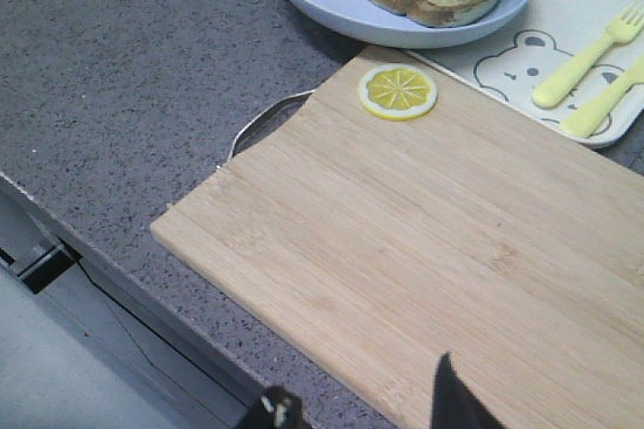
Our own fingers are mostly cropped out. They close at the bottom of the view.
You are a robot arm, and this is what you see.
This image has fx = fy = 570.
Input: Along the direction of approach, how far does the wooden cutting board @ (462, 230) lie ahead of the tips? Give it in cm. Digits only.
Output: 25.3
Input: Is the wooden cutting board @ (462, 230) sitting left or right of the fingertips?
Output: right
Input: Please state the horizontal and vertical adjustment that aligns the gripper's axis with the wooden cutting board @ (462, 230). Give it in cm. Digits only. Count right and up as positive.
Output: 6.5, -3.6
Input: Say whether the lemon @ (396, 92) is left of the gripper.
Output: nope
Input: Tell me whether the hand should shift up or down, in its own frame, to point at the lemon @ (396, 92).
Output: up
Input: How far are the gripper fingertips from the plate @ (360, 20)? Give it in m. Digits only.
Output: 0.366
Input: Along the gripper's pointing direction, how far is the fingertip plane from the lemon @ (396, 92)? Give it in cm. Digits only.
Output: 34.5
